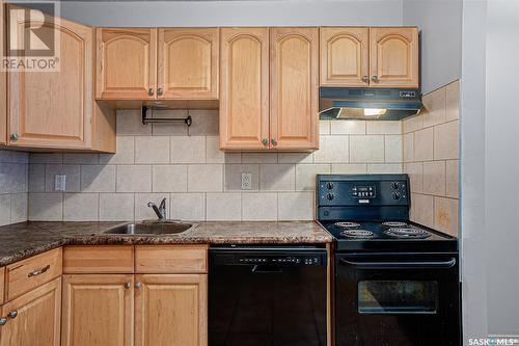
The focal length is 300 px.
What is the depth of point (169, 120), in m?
2.217
